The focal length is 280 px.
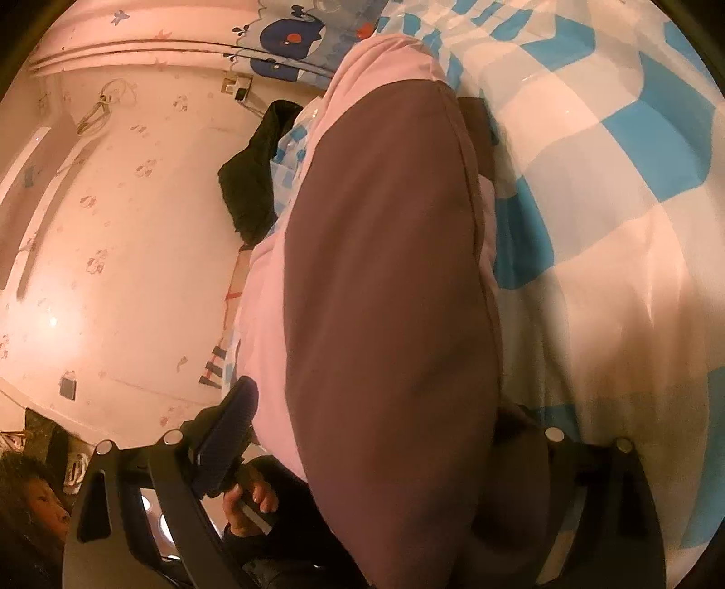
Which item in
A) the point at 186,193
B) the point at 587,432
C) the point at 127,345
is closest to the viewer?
the point at 587,432

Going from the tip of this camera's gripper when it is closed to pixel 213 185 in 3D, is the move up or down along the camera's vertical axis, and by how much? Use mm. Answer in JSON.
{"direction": "up", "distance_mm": 598}

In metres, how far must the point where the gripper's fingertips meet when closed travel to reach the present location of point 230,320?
0.990

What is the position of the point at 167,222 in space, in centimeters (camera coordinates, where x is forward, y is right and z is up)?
(96.8, -86.2, 35.6)

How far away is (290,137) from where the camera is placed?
84.6 centimetres

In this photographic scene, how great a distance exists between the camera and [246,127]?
1201 mm

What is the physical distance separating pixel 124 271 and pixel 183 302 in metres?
0.320

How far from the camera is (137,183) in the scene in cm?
89.7

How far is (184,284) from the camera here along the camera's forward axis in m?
0.966

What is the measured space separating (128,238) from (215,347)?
0.634 meters

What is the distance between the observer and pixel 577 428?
0.226ft

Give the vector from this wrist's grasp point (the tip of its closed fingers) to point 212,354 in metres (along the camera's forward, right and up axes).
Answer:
(0.831, -0.589, -0.163)

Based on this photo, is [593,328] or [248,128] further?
[248,128]

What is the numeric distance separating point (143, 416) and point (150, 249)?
0.678 metres

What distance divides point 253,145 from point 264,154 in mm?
169

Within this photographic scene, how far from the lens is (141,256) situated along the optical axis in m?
0.880

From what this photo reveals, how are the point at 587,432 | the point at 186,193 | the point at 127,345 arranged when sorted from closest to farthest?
the point at 587,432, the point at 127,345, the point at 186,193

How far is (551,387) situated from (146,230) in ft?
4.428

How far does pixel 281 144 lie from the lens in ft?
2.810

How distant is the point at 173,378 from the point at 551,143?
1.169 metres

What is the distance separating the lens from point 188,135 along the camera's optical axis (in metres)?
1.058

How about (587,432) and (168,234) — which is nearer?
(587,432)

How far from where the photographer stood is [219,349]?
97.8 centimetres

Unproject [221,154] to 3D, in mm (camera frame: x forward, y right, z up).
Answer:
(1157, -732, 769)

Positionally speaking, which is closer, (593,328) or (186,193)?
(593,328)

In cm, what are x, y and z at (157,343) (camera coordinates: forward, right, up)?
(85.3, -79.4, -15.6)

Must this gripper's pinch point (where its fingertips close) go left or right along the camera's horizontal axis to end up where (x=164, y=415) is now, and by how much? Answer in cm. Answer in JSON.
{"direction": "left", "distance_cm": 75.4}
